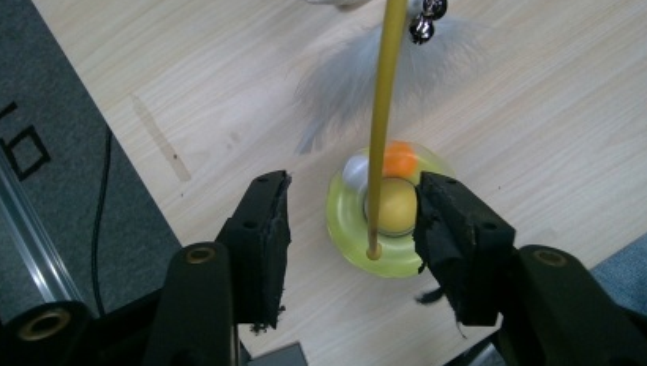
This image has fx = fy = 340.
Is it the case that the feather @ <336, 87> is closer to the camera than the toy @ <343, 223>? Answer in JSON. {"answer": false}
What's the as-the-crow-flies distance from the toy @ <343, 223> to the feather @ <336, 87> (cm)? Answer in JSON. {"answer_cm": 11.7}
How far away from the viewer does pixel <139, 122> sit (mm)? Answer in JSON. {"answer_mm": 286}
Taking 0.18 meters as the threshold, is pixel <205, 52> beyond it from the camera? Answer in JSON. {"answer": true}
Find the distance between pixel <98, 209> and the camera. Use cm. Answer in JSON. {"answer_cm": 95.4}
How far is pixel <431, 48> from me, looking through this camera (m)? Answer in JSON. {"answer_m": 0.270}
